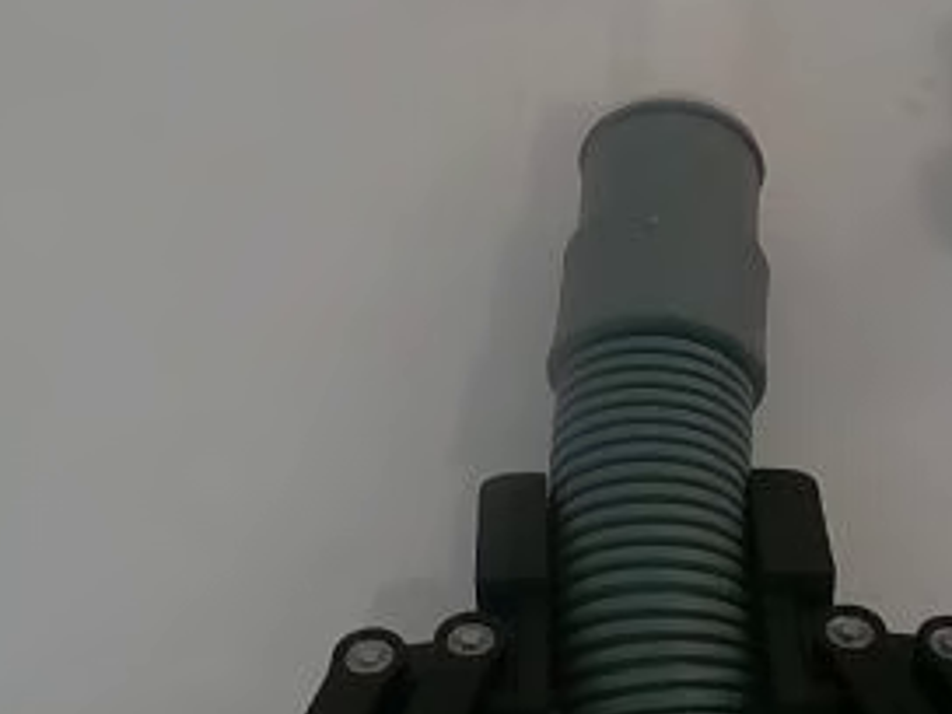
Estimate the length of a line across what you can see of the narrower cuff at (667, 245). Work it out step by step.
True span ≈ 2.2 cm
Endpoints: (568, 245), (757, 245)
Apparent span = 757 - 568 = 189 px
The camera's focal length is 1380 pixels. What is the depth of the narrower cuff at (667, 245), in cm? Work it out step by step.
Distance = focal length × true span / apparent span = 1380 × 2.2 / 189 = 16.1 cm
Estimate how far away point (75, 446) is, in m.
0.149
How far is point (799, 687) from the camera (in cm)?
13.5
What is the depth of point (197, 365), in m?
0.156
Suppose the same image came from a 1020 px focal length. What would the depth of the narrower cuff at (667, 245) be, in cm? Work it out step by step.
Distance = focal length × true span / apparent span = 1020 × 2.2 / 189 = 11.9 cm
